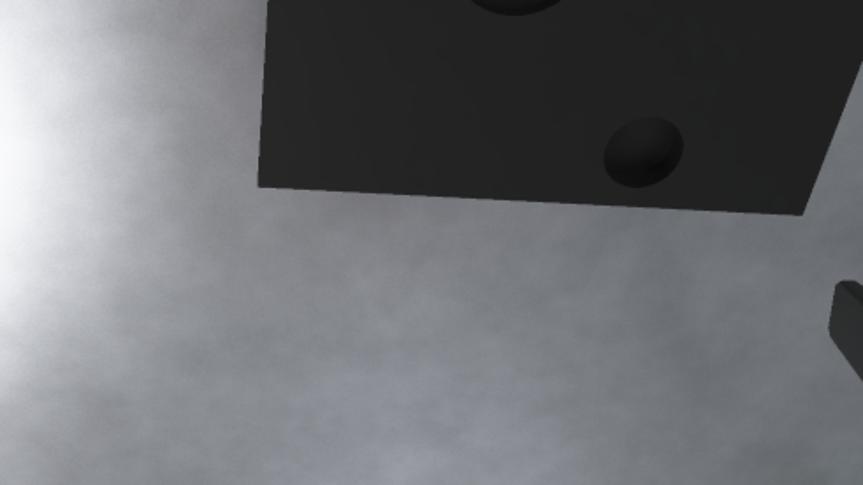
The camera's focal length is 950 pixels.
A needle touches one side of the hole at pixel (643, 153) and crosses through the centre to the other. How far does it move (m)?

0.025

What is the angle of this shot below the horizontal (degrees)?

54

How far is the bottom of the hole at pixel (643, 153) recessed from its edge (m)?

0.008

